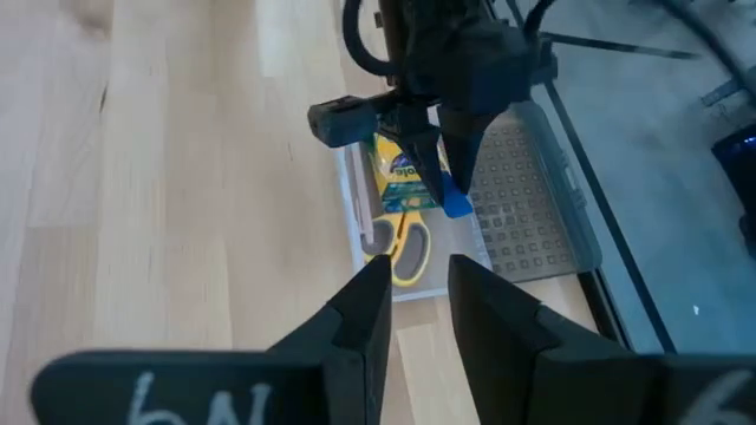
Q: How much approach distance remains between the fingertips and the yellow-handled scissors in centimetres? Tell me briefly.
A: About 25.8 centimetres.
Q: Going 40 centimetres along the direction the fingers point: short of the green-and-yellow crayon box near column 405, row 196 still?
A: nope
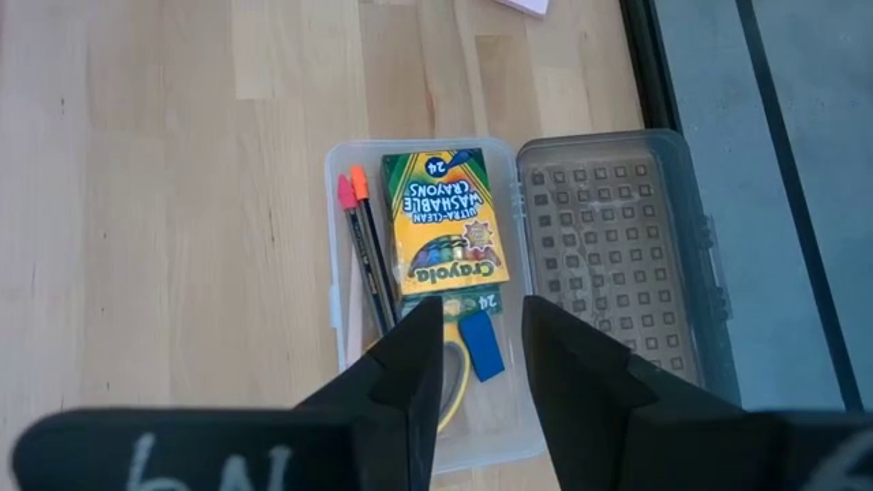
Q: How much approach distance remains between the fingertips and the blue block in centimetres? Tell me briefly.
A: About 16.8 centimetres.
Q: Going 13 centimetres along the direction the fingers point: short of the green-and-yellow crayon box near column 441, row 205 still?
A: yep
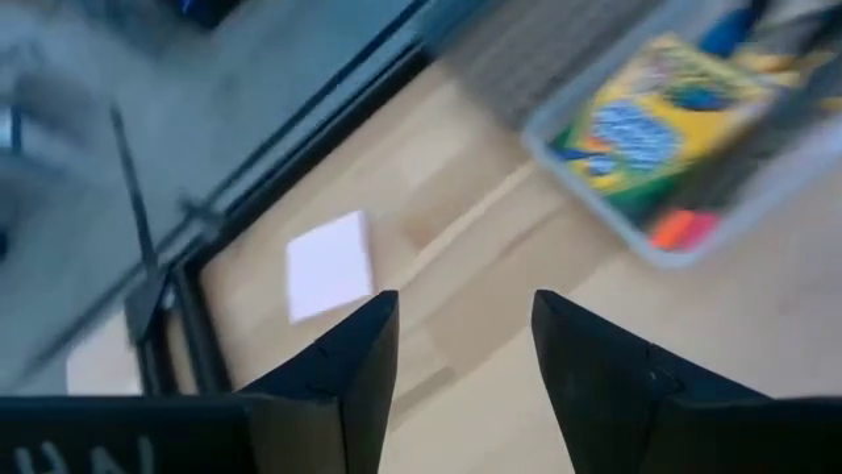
Q: How much approach distance remains between the fingertips and the green-and-yellow crayon box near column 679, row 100 in centimetres? Tell me briefly.
A: About 16.0 centimetres.
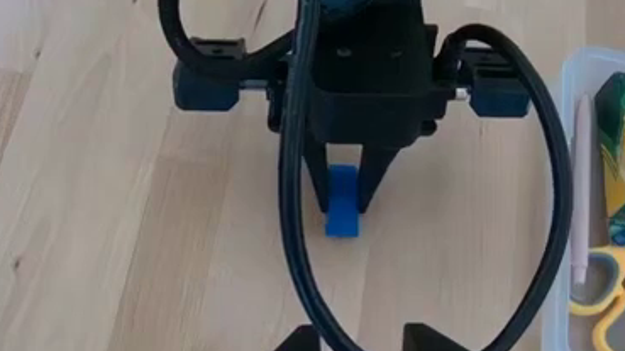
Q: How much approach distance remains between the fingertips and the blue block near column 342, row 214 in centimetres? Tell me briefly.
A: About 23.5 centimetres.
